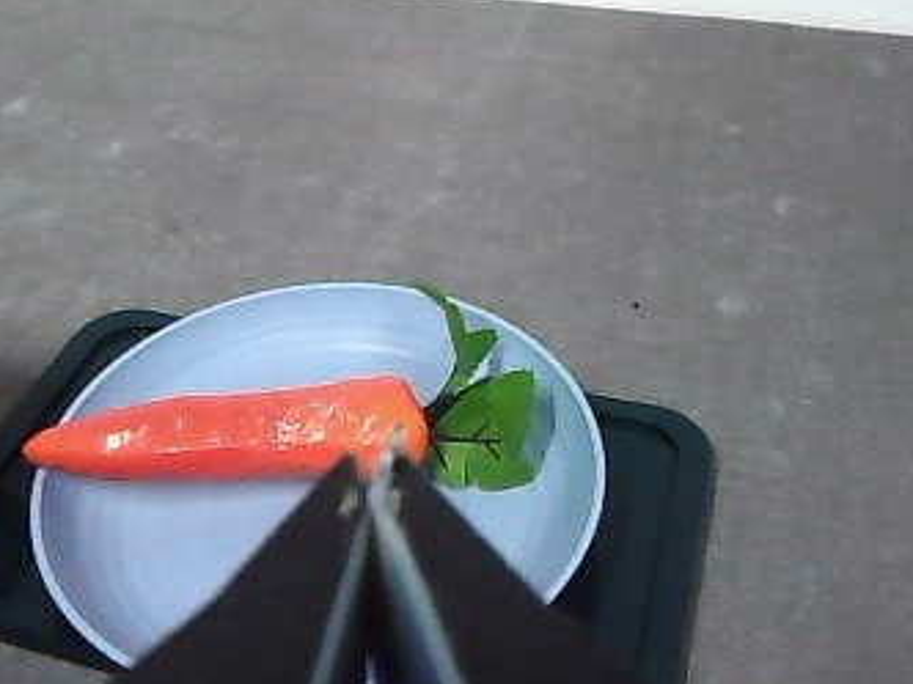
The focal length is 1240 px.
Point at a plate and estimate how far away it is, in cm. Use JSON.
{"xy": [133, 553], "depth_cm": 43.1}
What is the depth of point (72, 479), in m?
0.441
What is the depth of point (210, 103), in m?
0.707
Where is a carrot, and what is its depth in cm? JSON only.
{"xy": [259, 432], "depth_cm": 42.9}
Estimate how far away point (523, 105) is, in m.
0.689
